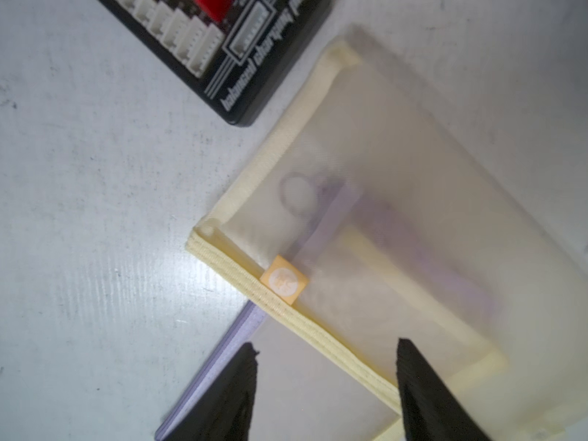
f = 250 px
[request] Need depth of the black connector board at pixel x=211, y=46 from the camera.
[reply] 4.2 in
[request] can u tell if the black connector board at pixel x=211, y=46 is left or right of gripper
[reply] Left
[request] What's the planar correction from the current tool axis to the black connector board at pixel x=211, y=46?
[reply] Left 1.9 in, up 4.0 in
